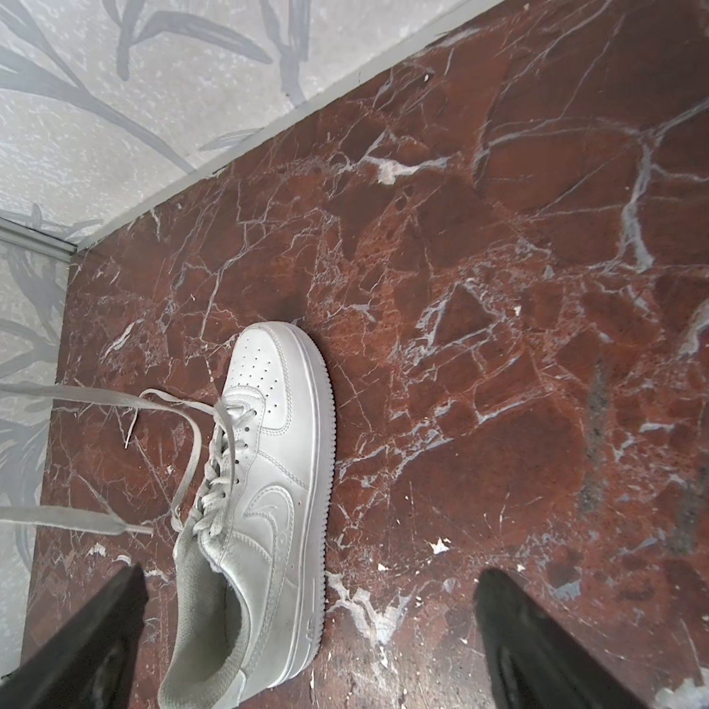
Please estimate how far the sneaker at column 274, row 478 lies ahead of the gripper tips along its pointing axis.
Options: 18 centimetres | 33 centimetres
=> 18 centimetres
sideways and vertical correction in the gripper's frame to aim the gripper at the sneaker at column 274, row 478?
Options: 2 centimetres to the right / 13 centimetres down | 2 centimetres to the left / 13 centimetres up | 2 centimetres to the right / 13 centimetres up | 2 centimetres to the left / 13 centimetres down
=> 2 centimetres to the left / 13 centimetres down
